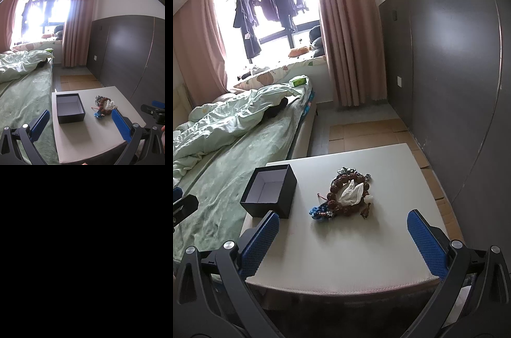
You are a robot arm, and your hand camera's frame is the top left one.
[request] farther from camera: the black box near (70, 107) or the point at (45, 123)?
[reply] My answer is the black box near (70, 107).
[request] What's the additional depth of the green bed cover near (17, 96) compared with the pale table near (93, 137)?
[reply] About 10.0 centimetres.
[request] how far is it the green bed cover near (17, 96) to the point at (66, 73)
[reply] Looks like 127.9 centimetres.
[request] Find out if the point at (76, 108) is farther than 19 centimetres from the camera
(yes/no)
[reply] yes
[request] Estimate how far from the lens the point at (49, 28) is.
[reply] The camera is 193.3 centimetres from the point at (49, 28).
